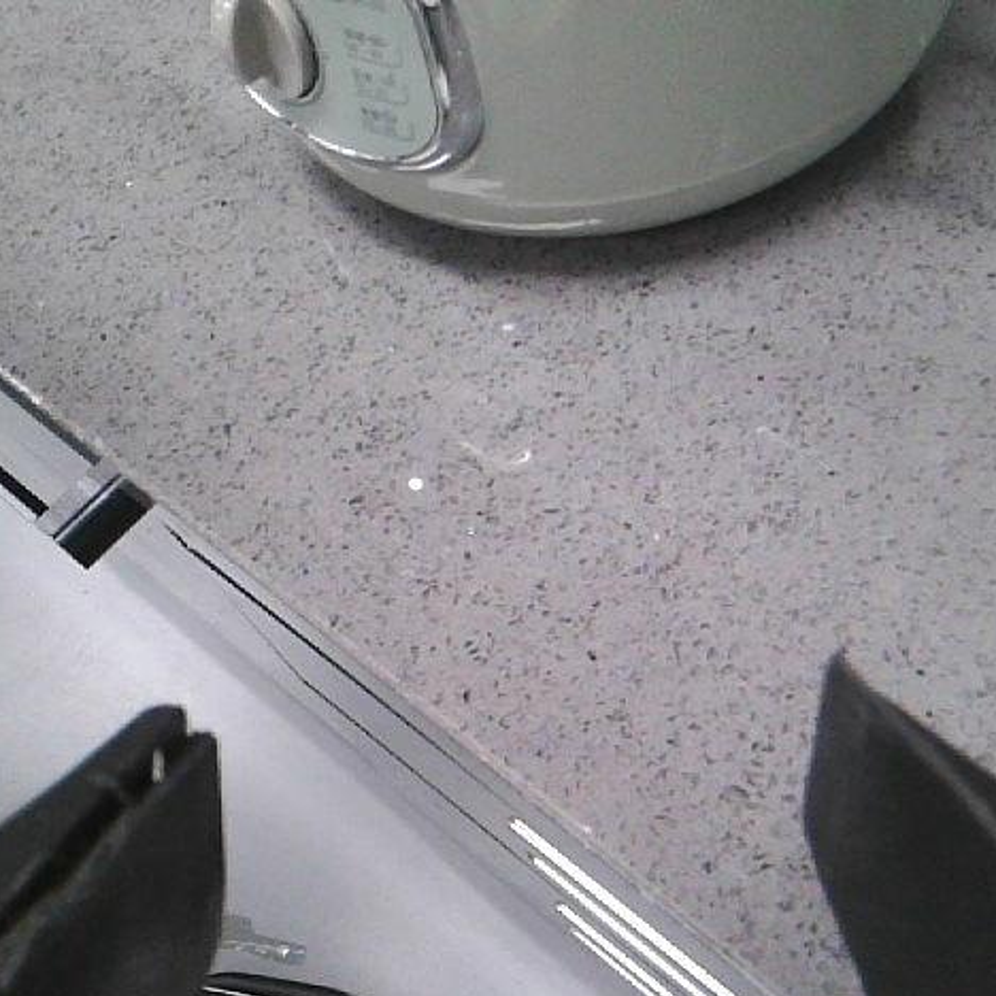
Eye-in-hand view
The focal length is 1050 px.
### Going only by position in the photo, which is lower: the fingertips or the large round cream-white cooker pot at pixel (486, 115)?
the fingertips

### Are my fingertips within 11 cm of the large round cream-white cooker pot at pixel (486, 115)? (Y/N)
N

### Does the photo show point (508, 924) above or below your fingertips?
below

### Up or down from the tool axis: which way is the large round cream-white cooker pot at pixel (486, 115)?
up

